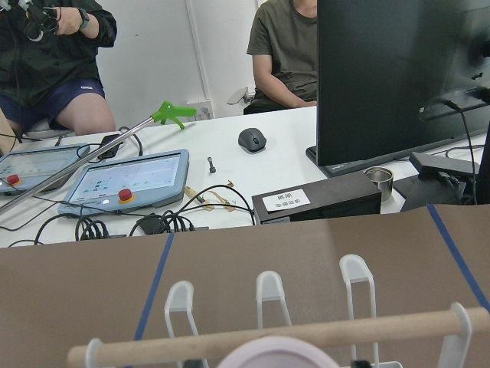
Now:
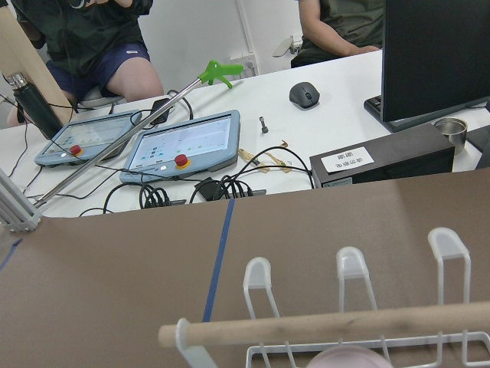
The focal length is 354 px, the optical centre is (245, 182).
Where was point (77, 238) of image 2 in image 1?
[1, 270]
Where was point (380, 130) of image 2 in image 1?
[319, 175]
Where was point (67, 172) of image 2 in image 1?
[2, 203]
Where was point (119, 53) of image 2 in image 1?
[72, 87]
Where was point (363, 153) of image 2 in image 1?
[301, 195]
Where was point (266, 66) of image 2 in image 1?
[221, 112]
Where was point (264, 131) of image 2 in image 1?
[212, 171]
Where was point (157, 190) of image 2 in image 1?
[96, 223]
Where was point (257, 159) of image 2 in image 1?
[202, 196]
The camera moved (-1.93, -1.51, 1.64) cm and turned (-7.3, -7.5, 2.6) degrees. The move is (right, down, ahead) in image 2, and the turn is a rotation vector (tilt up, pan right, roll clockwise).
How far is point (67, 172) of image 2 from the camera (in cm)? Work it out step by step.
Match in image 1: (2, 203)
Lens distortion: small
Without the rotation = (2, 203) rotated by (7.3, 7.5, -2.6) degrees = (65, 167)
Disparity in y = 167 - 172 = -5 px, too small to triangulate
Estimated depth: about 100.5 cm
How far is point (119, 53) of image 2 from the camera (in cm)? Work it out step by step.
Match in image 1: (72, 87)
Lens distortion: small
Without the rotation = (72, 87) rotated by (7.3, 7.5, -2.6) degrees = (116, 50)
Disparity in x = 116 - 119 = -3 px, too small to triangulate
Estimated depth: about 142.7 cm
